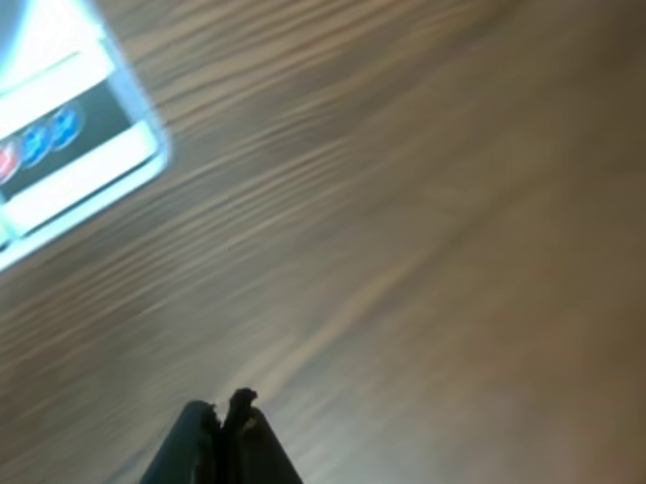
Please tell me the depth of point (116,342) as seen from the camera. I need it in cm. approx. 27.5 cm
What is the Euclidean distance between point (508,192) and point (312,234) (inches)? approx. 4.5 in
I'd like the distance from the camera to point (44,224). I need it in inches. approx. 9.7 in
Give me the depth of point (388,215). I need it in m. approx. 0.323 m
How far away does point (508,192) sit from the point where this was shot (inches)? approx. 13.7 in
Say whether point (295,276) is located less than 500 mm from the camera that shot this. yes
